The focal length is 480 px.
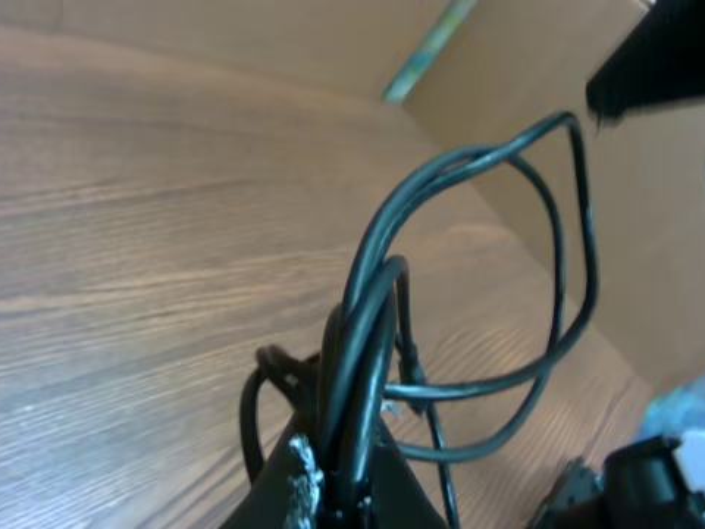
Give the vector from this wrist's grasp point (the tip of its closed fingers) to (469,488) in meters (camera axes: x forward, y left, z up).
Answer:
(0.373, -0.117, -0.186)

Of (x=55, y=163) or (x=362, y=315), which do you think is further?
(x=55, y=163)

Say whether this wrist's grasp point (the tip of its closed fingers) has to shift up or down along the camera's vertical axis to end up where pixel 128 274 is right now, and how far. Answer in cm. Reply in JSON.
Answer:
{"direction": "up", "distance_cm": 2.6}

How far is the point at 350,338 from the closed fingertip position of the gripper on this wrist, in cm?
2.1

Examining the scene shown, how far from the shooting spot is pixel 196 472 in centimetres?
33.1

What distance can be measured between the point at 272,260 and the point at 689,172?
724mm

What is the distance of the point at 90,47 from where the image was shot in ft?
1.92

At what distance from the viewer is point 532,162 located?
0.96 metres

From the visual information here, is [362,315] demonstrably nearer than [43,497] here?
Yes

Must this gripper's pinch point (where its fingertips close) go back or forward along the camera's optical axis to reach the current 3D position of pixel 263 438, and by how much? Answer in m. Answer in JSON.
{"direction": "forward", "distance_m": 0.283}

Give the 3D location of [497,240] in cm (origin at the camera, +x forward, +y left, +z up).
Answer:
(91.7, -27.6, 4.6)

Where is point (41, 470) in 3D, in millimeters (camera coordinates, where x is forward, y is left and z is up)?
(282, 187, -124)

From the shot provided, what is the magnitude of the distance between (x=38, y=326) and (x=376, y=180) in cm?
56.1

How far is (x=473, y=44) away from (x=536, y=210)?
37.5cm

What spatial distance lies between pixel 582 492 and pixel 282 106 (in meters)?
0.68

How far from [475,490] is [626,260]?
60.4 centimetres

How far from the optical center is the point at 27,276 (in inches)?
13.91

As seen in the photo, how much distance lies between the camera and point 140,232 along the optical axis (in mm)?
441

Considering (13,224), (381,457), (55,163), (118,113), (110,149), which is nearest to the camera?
(381,457)

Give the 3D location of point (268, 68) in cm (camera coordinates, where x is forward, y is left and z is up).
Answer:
(81.8, 14.6, 33.7)

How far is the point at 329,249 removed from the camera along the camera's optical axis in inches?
23.34

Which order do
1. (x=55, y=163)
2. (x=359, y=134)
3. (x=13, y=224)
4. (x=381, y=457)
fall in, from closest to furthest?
(x=381, y=457) < (x=13, y=224) < (x=55, y=163) < (x=359, y=134)

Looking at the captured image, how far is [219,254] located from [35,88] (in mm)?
259

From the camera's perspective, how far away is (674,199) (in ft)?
2.68

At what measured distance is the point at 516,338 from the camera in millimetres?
710

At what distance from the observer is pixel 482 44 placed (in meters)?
0.99

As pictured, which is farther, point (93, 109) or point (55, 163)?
point (93, 109)
